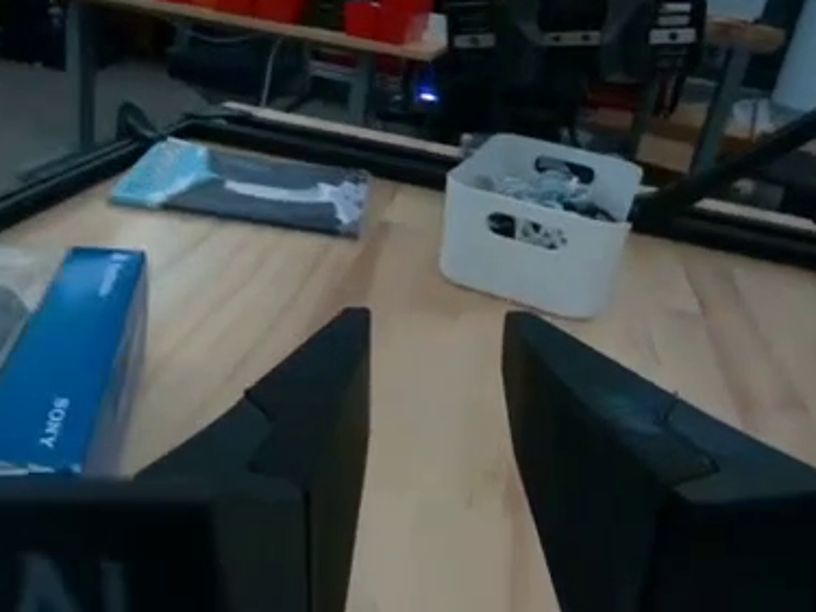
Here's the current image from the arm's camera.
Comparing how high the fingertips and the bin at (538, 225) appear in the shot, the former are lower.
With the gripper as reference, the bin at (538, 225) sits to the right.
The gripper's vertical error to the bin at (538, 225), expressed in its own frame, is 11.6 cm down.
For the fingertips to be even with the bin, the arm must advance 37.7 cm.
